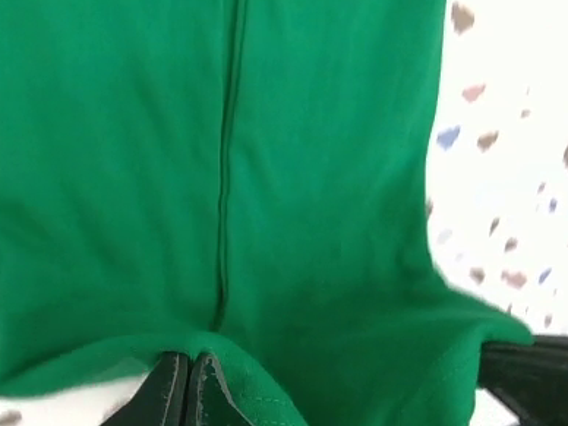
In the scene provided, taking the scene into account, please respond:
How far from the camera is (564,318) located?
1.407 ft

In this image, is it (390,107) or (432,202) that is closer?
(390,107)

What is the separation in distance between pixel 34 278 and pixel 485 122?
245 mm

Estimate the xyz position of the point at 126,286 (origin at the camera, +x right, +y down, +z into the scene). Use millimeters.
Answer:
(-63, 29, 223)

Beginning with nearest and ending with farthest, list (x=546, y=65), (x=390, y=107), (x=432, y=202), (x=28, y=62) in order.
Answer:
(x=28, y=62), (x=390, y=107), (x=432, y=202), (x=546, y=65)

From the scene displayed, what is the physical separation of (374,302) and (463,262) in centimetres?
9.3

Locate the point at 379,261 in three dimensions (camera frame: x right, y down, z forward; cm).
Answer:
(4.7, 2.4, 28.8)

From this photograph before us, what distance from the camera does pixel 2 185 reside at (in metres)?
0.186

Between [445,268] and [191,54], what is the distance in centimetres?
19.7

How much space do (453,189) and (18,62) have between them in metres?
0.230

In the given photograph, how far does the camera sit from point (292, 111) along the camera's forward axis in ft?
0.816

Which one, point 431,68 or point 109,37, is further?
point 431,68

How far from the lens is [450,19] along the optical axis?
0.956 feet

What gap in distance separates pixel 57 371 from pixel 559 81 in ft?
1.036

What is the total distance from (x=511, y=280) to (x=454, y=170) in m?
0.103

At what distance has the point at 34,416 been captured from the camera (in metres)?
0.212

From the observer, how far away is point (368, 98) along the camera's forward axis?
26.8cm

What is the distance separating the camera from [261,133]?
0.242 meters

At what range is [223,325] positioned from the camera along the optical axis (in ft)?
0.814

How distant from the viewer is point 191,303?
9.47 inches

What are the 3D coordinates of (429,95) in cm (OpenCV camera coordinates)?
(6.8, -5.5, 28.7)

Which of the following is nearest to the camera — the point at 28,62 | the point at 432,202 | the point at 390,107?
the point at 28,62

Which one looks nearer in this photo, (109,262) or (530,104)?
(109,262)
